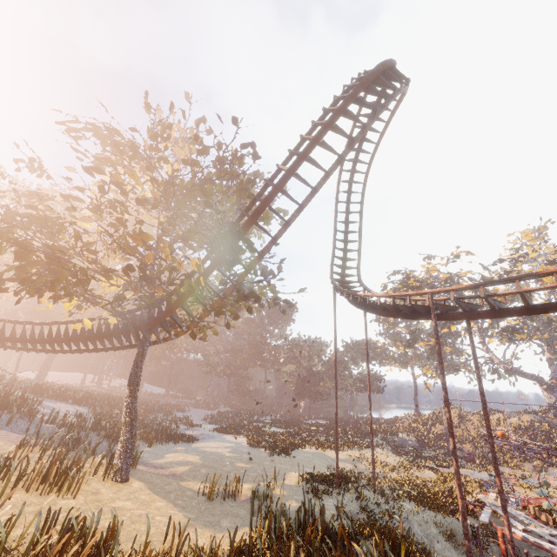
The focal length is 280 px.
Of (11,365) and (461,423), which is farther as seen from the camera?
(11,365)

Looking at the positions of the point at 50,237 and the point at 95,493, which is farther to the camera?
the point at 50,237

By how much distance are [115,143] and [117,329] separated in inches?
405

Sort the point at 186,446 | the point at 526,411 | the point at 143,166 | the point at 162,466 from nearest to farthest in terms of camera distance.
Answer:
1. the point at 162,466
2. the point at 143,166
3. the point at 186,446
4. the point at 526,411

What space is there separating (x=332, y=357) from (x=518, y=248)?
45276 millimetres

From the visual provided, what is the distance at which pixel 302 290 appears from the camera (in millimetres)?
20094

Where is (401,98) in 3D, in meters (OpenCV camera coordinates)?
(7.30, -10.65, 16.50)

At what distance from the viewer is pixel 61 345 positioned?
19484mm

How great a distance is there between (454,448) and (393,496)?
308 inches

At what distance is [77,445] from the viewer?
16.2 meters

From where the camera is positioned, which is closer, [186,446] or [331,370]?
[186,446]

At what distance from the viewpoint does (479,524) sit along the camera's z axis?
13.1 m

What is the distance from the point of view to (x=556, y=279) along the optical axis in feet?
26.9

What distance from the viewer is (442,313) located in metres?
11.5

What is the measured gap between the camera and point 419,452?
3266cm

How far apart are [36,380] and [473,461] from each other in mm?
63151

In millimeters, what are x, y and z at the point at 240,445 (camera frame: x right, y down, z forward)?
(-3411, 15017, 25094)

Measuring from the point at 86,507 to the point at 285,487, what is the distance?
9542 mm

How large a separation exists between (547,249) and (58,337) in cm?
6901

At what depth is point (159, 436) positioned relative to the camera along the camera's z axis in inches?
894

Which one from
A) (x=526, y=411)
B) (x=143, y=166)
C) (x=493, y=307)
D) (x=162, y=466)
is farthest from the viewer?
(x=526, y=411)

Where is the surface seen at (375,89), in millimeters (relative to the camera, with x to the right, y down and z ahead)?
(4317, -8422, 12391)

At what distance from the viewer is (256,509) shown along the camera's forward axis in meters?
12.3
